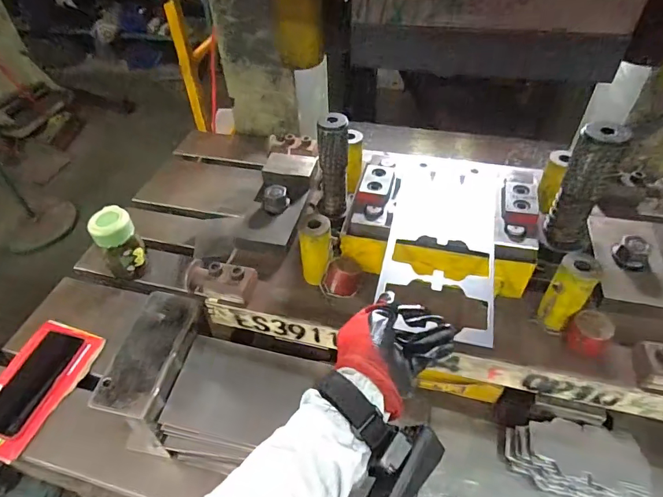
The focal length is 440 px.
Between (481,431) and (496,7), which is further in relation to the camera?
(481,431)

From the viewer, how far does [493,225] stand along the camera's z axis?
551mm

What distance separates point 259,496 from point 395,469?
10.2 centimetres

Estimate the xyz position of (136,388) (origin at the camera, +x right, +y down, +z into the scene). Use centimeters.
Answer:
(-22.5, 16.2, 50.5)

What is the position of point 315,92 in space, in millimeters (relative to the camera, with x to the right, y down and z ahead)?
(-43, -426, 1214)

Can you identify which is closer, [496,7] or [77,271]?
[496,7]

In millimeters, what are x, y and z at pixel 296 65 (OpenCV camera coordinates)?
(-31, -160, 387)

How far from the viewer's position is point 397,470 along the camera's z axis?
334 millimetres

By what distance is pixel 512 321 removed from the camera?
56.4 centimetres

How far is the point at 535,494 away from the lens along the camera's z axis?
54.0 cm

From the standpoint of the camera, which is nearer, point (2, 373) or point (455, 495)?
point (455, 495)

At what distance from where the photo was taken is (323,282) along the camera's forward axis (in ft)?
1.927

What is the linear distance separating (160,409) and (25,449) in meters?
0.240

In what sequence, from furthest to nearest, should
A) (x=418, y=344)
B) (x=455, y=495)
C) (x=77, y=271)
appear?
(x=77, y=271)
(x=455, y=495)
(x=418, y=344)

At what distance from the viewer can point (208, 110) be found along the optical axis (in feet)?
4.250

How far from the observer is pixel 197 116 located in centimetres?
128.0

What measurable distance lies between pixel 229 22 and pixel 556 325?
838 millimetres

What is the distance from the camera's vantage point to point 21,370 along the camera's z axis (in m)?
0.664

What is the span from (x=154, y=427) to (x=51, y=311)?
13.37 inches

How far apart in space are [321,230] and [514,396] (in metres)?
0.358

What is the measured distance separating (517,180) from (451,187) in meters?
0.086

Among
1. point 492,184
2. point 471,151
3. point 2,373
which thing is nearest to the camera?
point 492,184

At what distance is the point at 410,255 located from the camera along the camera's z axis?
577mm
